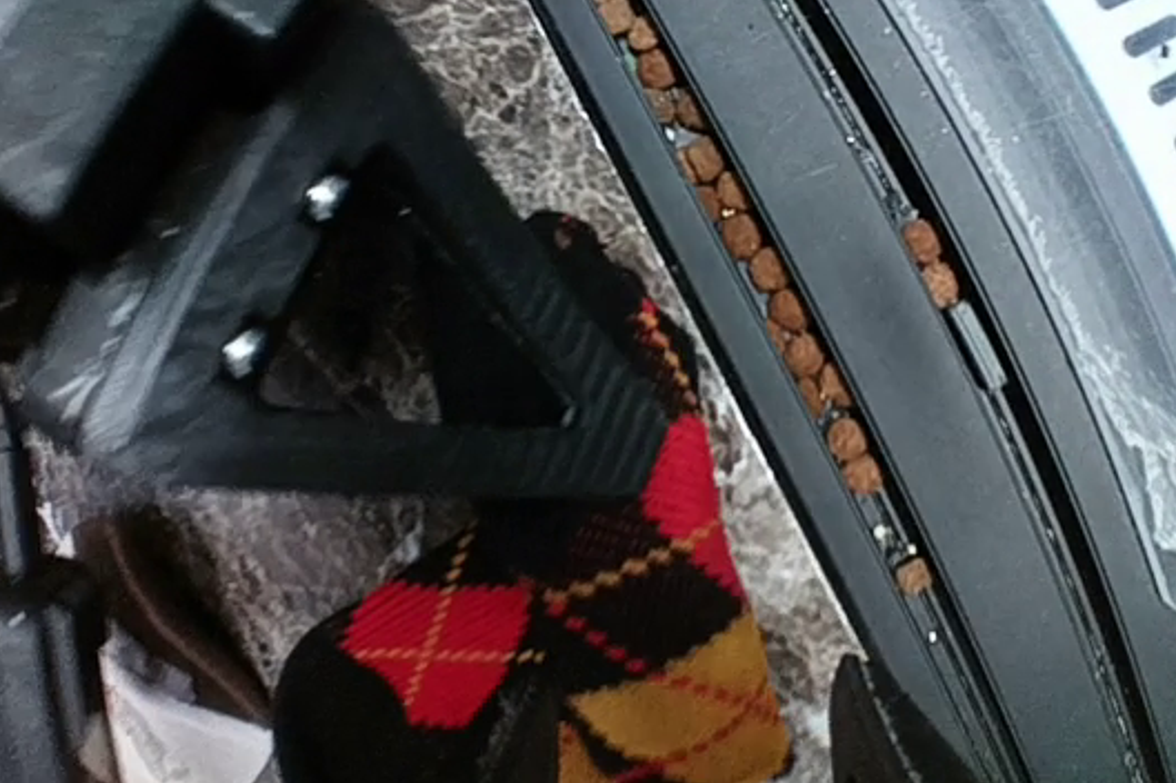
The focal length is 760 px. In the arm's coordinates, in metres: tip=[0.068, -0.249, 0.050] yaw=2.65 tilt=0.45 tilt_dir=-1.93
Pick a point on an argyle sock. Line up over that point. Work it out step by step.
Argyle sock: pixel (603, 610)
Spot straight below the gripper: (706, 605)
Error right in the image ≈ -0.019 m
Error up in the image ≈ -0.001 m
Image right, in the arm's axes = (cos(yaw), sin(yaw)) = (cos(2.65), sin(2.65)) = (-0.882, 0.472)
Image up, in the arm's axes = (-sin(yaw), cos(yaw)) = (-0.472, -0.882)
Move = error right × image right + error up × image up = -0.019 × (-0.882, 0.472) + (-0.001) × (-0.472, -0.882) = (0.017, -0.008) m
New position = tip + move = (0.068, -0.249) + (0.017, -0.008) = (0.085, -0.257) m
Length of the move = √(0.017² + (-0.008)²) = 0.019 m
Lined up to begin with (within 0.02 m)? 0.019 < 0.02, so yes
